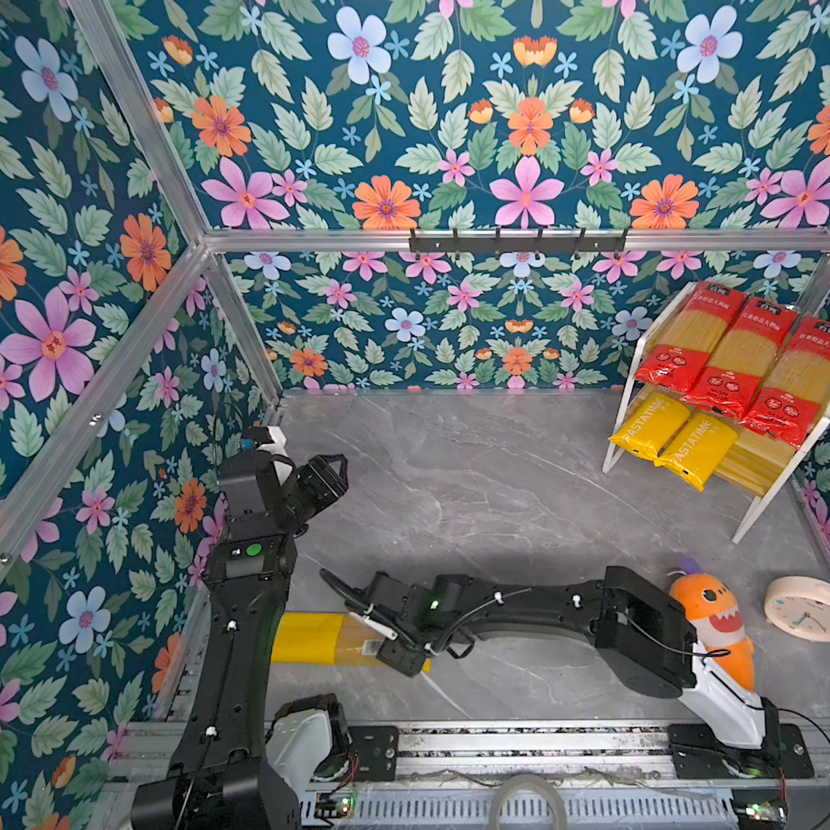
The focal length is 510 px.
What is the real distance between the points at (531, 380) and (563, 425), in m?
0.153
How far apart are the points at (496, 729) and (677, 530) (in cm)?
49.9
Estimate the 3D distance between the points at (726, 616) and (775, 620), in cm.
13.8
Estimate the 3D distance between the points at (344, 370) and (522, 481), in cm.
51.6
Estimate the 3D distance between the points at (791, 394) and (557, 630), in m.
0.488
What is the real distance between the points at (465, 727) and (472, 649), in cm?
16.9
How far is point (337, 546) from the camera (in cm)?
97.0
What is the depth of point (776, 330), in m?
0.822
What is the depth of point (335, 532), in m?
1.003
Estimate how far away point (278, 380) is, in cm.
125.3
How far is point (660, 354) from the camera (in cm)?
78.7
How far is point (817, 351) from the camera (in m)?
0.792
